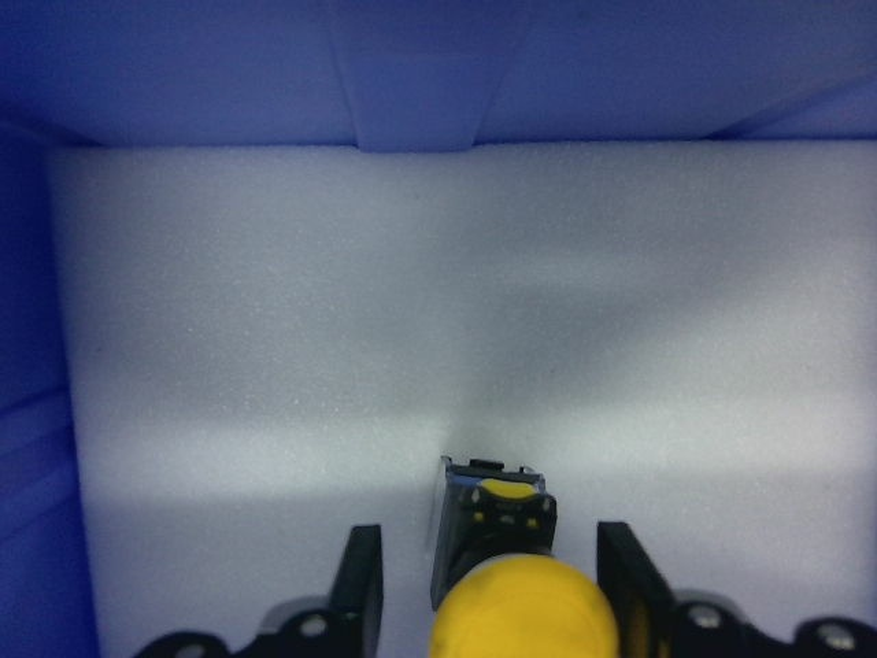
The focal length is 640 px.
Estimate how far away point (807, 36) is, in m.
0.119
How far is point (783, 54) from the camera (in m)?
0.128
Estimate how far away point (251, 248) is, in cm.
19.5
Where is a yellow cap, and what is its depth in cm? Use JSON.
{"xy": [522, 606], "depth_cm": 12.8}
